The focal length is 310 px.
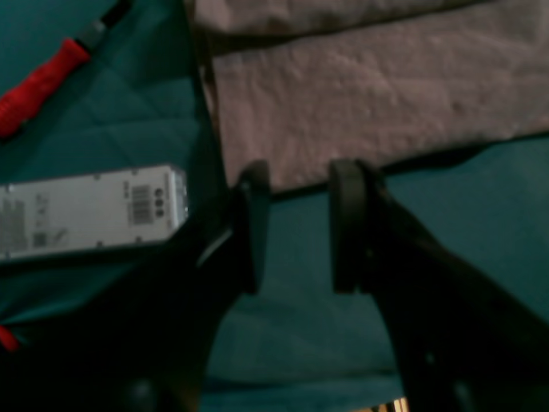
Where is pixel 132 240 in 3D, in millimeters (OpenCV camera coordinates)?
(-81, 20, 188)

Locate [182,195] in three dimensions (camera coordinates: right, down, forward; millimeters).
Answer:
(-54, -6, 195)

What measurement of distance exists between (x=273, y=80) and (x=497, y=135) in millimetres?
146

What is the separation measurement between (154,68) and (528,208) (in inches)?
10.11

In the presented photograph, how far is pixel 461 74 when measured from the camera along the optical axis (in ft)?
0.615

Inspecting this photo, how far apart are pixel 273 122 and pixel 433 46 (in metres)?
0.116

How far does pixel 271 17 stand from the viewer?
0.211 meters

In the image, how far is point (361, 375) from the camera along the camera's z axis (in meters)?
0.175

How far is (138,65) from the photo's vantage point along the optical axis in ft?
0.729

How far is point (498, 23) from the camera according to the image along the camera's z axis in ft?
0.619

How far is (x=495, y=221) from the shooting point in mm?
173

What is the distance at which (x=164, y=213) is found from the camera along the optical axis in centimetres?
18.8

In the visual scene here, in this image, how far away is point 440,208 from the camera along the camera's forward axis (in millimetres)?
179

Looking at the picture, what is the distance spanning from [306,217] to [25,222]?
16.6 centimetres

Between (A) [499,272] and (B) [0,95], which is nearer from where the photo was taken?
(A) [499,272]

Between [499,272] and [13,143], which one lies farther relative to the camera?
[13,143]

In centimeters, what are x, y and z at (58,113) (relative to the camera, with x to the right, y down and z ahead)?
(-14.4, -6.2, 22.5)

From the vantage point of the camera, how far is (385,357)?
0.174m

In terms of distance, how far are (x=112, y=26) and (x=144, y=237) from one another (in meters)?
0.150

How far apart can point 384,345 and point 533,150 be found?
15.1 cm

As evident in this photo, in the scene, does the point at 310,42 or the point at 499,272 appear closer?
the point at 499,272
